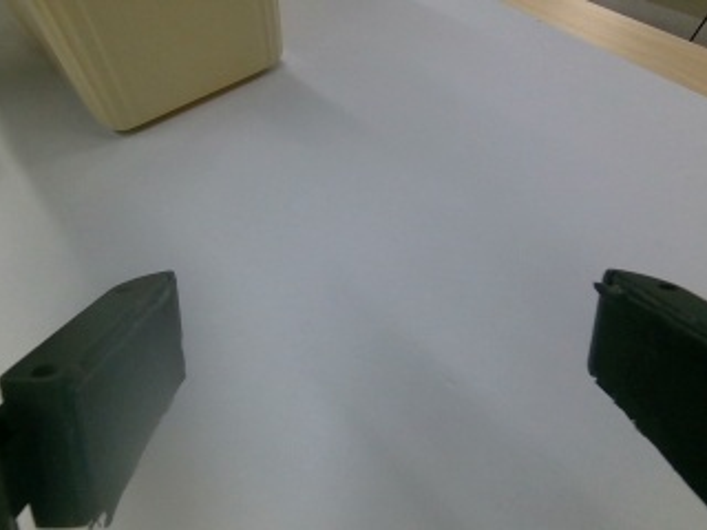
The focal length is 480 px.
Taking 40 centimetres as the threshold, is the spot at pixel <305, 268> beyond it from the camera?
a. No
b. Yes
a

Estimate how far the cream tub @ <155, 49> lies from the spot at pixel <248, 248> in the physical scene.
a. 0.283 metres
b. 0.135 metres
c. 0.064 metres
b

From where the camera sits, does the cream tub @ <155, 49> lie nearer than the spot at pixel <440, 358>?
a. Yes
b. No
b

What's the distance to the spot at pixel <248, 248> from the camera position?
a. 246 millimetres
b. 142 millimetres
a

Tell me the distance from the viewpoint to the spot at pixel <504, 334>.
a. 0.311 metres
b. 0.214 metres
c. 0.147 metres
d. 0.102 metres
b

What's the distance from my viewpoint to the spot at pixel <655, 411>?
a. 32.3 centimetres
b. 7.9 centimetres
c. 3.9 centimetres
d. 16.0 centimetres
b

